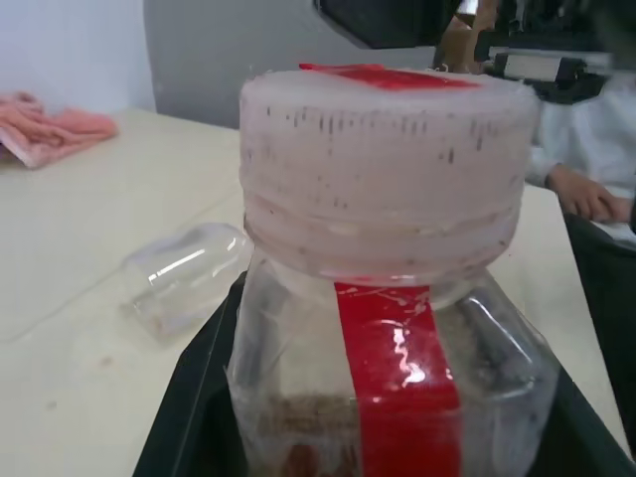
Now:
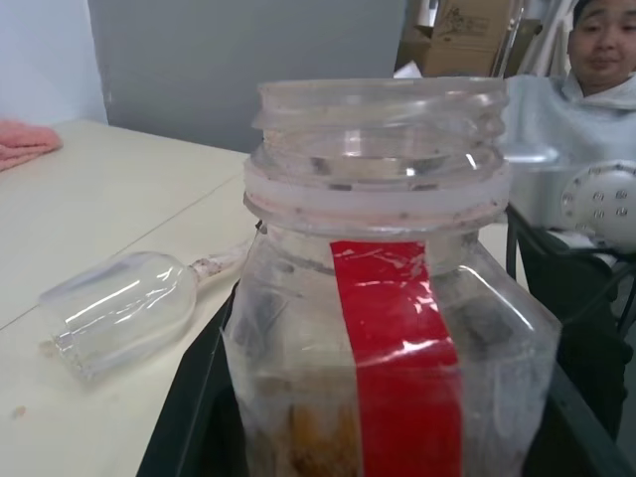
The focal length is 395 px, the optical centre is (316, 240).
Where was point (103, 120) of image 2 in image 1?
[152, 109]
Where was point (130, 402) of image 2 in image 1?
hidden
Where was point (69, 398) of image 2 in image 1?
[147, 352]
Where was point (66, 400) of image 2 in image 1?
[144, 354]
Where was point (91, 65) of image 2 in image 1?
[141, 56]
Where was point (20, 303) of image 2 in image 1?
[96, 271]
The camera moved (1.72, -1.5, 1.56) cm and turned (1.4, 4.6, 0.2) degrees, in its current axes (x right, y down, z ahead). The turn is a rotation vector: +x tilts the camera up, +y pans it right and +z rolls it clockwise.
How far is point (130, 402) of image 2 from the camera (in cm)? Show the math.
Match in image 1: hidden, so can't triangulate
Depth by eye ≈ 25.4 cm
